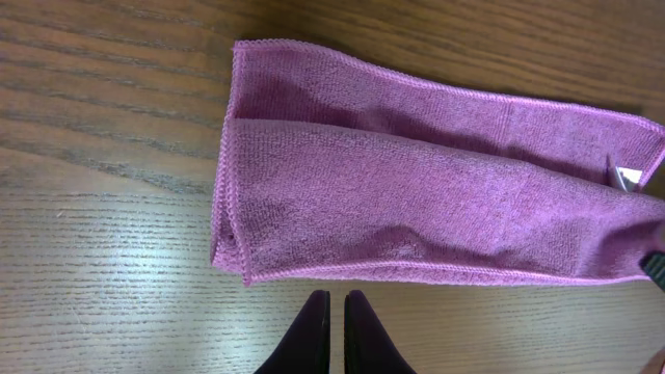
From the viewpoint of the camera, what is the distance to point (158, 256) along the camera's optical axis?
17.9cm

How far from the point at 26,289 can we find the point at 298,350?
0.182 meters

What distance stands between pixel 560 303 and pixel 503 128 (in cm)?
17.1

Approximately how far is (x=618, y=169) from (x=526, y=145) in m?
0.089

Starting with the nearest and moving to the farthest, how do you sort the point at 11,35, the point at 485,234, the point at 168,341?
the point at 11,35 → the point at 168,341 → the point at 485,234

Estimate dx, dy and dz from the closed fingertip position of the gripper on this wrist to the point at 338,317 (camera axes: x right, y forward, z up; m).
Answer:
(0.003, 0.127, -0.052)

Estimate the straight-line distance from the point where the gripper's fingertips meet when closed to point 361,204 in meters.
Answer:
0.093

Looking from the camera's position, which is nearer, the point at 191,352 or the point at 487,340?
the point at 191,352

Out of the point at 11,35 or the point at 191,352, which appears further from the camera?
the point at 191,352

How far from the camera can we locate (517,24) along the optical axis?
0.657ft

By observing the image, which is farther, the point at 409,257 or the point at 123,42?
the point at 409,257

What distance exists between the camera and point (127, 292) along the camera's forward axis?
0.180 meters

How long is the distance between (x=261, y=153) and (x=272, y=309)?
4.11 inches

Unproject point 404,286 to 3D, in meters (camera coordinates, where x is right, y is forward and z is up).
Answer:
(0.047, 0.229, -0.067)

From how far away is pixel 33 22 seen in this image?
14.0 cm

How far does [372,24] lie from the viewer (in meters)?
0.177

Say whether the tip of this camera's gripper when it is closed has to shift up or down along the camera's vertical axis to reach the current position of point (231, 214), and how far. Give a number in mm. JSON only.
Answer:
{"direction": "up", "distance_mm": 21}

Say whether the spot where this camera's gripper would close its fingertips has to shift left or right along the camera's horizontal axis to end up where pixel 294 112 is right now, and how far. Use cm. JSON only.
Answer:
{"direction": "left", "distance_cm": 2.0}

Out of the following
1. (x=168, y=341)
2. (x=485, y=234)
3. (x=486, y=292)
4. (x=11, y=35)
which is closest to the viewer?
(x=11, y=35)

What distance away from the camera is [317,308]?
0.259 ft

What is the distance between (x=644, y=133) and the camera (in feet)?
0.785

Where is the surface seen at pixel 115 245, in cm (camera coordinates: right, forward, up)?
(-11.3, 17.2, -3.0)

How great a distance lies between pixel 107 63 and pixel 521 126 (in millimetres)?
232

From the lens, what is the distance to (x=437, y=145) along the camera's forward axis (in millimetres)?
186

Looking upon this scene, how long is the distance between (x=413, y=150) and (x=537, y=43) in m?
0.114

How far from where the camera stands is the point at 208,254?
0.611 feet

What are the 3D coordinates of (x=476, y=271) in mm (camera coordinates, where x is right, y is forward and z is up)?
(92, 219, -55)
